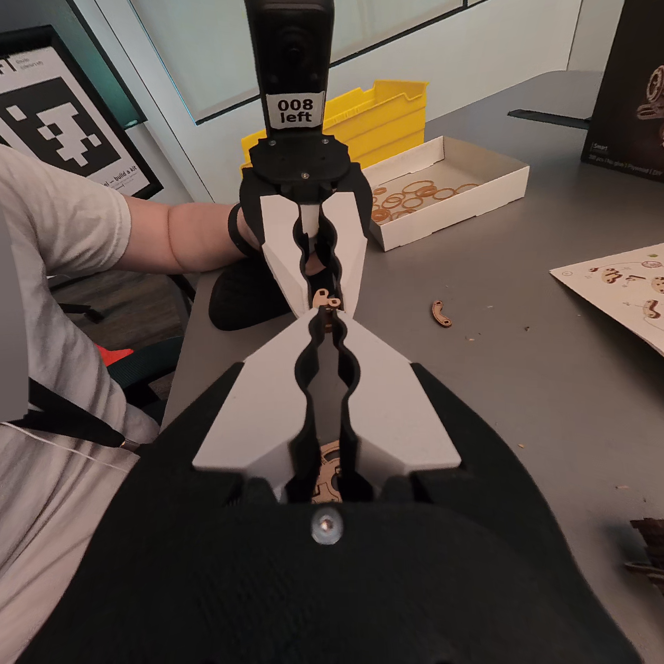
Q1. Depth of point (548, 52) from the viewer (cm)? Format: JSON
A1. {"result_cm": 234.8}

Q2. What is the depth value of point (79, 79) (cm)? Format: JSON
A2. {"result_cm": 58.3}

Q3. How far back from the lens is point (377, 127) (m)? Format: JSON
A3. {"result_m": 0.394}

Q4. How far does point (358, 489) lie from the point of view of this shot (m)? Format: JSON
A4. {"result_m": 0.165}

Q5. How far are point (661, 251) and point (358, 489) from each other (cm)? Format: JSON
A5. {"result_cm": 28.4}

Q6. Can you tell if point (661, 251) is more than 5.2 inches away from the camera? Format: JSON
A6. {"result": true}

